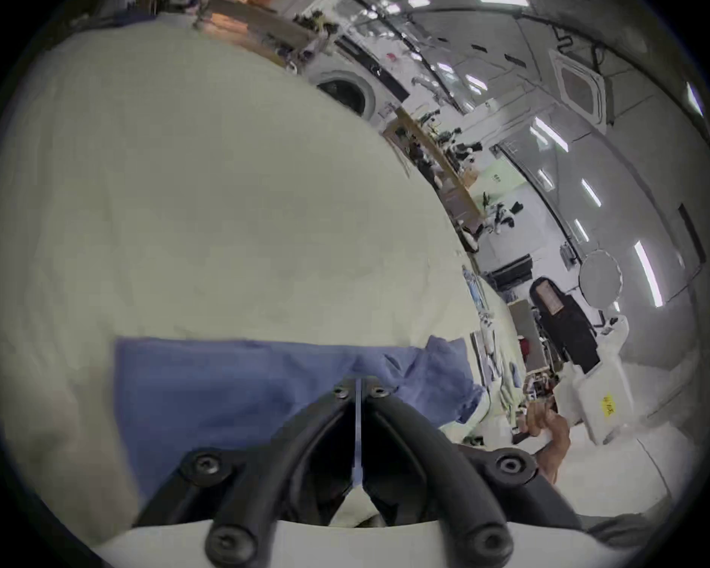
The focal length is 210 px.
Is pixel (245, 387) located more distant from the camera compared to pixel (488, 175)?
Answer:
No.
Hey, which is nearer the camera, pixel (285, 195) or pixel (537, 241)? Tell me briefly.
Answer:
Pixel (285, 195), I think.
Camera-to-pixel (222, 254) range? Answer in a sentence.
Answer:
The depth is 159 mm.
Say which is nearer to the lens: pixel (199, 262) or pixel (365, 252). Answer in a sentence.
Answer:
Pixel (199, 262) is closer.
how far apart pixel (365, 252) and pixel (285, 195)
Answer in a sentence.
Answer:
It's about 140 mm.
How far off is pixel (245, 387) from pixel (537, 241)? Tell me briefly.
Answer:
About 5655 mm apart.
